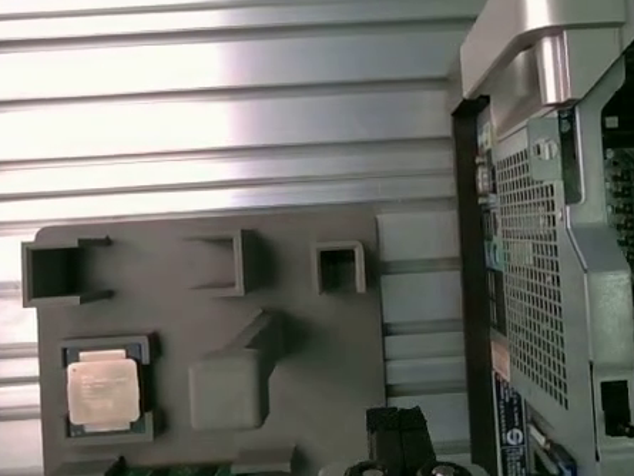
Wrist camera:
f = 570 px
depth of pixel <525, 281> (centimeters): 27.0
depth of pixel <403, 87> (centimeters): 36.5
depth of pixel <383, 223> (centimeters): 36.8
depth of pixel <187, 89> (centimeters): 37.4
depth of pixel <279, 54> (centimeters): 37.0
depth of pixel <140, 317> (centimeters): 37.1
